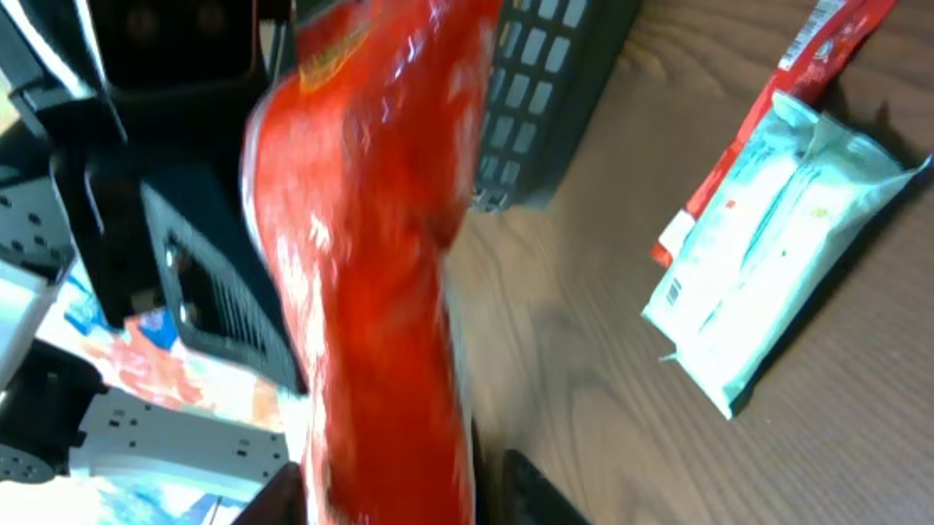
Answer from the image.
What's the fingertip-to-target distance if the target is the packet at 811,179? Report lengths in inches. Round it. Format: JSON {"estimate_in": 9}
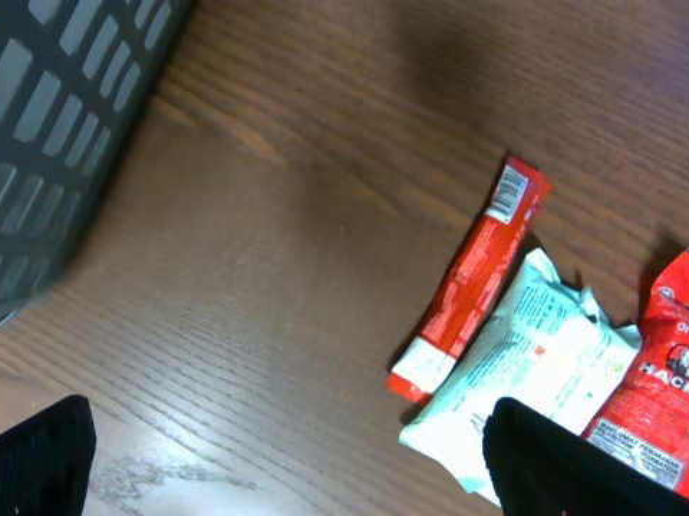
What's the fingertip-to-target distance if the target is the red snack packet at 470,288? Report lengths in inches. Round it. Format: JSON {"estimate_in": 8}
